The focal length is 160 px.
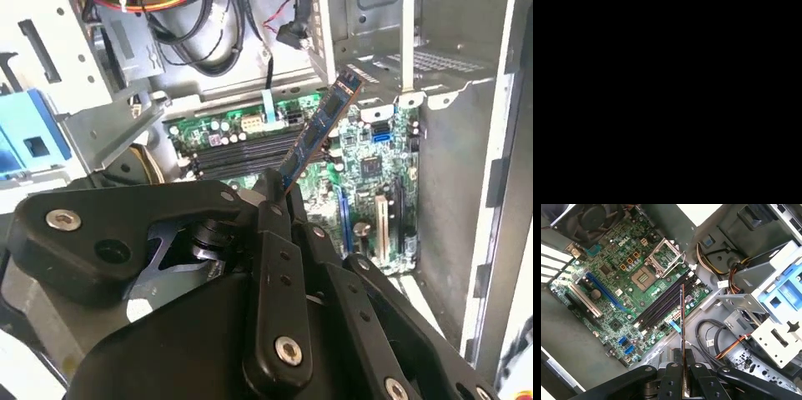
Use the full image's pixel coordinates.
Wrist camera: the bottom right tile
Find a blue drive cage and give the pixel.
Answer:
[781, 298]

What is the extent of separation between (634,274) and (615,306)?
7.9cm

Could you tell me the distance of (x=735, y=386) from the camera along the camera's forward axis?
0.100 m

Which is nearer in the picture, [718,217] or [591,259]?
[718,217]

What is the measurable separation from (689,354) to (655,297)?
8.18 inches

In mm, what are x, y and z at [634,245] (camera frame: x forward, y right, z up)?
(335, -78, 123)

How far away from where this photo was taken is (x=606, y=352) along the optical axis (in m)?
0.325

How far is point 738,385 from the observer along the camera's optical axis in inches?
3.84

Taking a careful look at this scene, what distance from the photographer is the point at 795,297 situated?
0.652ft

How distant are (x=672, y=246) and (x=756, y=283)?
0.543 ft

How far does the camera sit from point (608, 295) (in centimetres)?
32.9

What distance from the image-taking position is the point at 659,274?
13.16 inches

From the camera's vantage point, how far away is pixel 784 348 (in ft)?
0.667

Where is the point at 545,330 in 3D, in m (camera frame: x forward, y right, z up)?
(0.248, -0.197, -0.041)

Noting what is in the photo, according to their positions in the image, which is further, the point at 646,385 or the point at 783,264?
the point at 783,264

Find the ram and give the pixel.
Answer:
[682, 322]

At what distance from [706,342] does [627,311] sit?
18.4 cm

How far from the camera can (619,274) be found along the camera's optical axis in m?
0.337

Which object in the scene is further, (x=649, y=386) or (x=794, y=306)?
(x=794, y=306)
